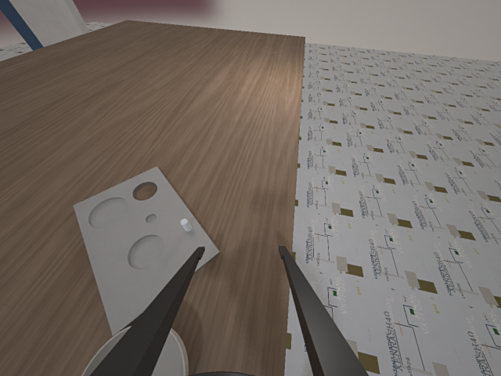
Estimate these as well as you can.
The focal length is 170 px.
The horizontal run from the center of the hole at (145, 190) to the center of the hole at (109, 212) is 5 centimetres.
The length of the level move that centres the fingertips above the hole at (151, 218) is 14 centimetres.
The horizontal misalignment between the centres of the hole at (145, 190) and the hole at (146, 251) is 10 centimetres.
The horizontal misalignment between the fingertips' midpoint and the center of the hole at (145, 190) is 19 centimetres.
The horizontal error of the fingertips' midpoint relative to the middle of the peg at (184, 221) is 9 centimetres.
